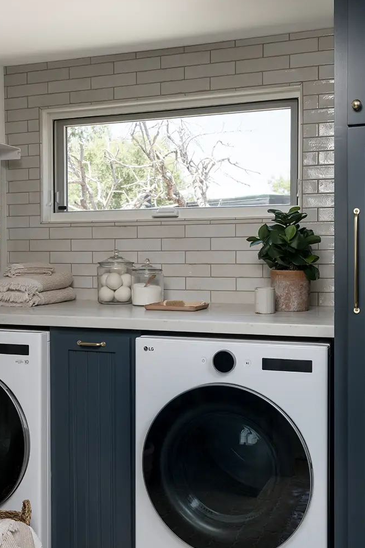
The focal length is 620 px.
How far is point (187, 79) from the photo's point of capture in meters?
3.04

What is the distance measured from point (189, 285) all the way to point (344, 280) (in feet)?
3.84

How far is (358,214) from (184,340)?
73cm

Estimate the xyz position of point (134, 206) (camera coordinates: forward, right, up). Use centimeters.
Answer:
(324, -25, 35)

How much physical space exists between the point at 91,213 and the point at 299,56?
1.29m

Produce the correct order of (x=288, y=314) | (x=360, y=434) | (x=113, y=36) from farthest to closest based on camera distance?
(x=113, y=36) > (x=288, y=314) > (x=360, y=434)

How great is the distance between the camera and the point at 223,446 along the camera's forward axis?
6.93ft

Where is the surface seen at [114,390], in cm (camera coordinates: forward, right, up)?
(234, -26, -44)

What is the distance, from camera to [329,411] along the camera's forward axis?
2072mm

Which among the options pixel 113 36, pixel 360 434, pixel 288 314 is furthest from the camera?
pixel 113 36

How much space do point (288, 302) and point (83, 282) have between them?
119cm

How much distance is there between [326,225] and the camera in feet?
9.26

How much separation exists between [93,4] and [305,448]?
1916mm

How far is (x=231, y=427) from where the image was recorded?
2104 millimetres

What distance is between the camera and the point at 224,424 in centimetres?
212

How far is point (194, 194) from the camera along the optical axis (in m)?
3.13

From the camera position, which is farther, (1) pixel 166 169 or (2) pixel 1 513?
(1) pixel 166 169

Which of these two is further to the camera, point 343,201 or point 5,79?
point 5,79

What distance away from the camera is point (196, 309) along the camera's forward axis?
255 cm

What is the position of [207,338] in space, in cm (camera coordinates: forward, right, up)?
(223, 9, -23)

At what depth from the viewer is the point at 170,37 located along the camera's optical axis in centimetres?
295

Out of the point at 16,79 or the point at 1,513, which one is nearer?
the point at 1,513

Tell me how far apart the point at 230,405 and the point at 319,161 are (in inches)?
50.8
